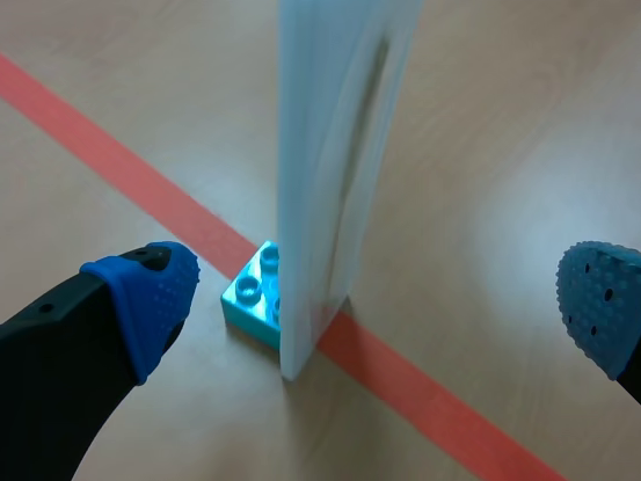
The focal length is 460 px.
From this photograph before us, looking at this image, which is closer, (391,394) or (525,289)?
(391,394)

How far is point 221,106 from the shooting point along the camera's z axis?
0.856 ft

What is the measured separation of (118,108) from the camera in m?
0.252

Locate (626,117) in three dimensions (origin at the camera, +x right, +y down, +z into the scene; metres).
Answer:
(0.207, -0.083, 0.297)

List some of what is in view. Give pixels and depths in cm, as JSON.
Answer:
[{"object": "plaque", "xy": [339, 152], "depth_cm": 9.3}]

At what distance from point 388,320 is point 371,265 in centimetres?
2.8

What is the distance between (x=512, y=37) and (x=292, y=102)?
33.7 cm

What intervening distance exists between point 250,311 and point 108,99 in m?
0.162

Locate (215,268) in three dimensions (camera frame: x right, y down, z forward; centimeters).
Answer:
(-4.6, 1.2, 20.2)

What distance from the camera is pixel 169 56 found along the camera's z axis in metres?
0.281

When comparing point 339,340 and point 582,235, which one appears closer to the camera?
point 339,340

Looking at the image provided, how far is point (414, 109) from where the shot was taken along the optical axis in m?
0.277

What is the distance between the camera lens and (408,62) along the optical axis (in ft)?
0.999

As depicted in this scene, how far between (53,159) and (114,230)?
0.055 meters

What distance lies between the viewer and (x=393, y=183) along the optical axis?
0.240 m

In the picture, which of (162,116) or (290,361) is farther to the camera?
(162,116)

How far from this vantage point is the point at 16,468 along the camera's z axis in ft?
0.215

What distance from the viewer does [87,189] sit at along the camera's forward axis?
219 millimetres
